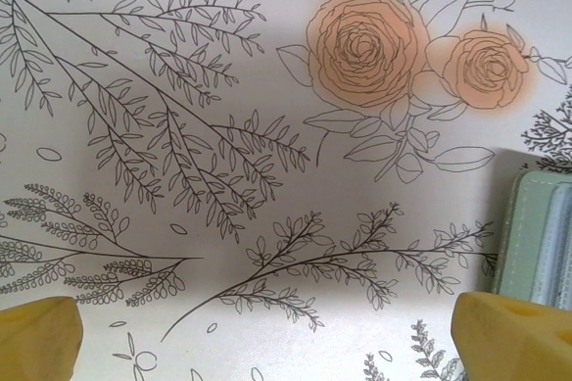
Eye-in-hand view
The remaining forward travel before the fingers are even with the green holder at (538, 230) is 3.7 centimetres.
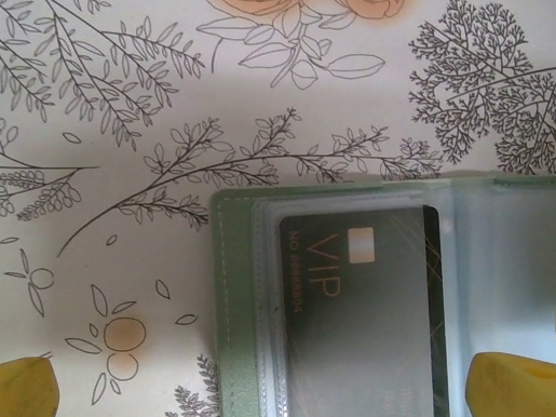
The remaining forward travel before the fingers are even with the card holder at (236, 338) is 3.3 centimetres.
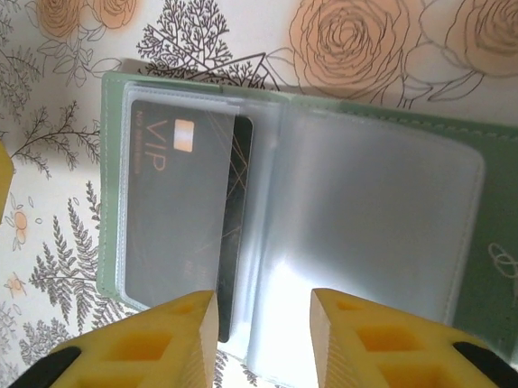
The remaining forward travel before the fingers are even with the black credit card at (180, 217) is 4.5 centimetres.
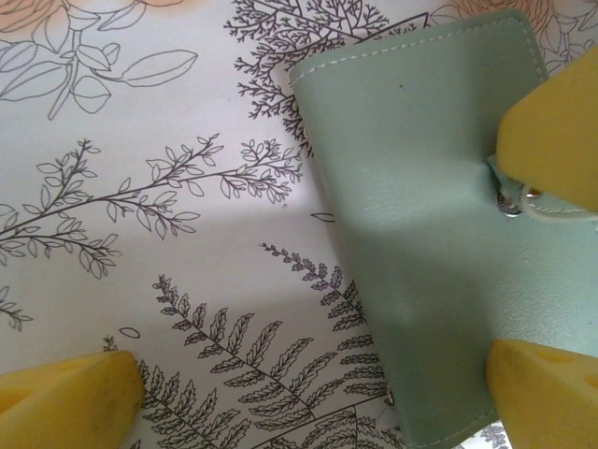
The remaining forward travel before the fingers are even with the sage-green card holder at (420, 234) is 1.4 centimetres.
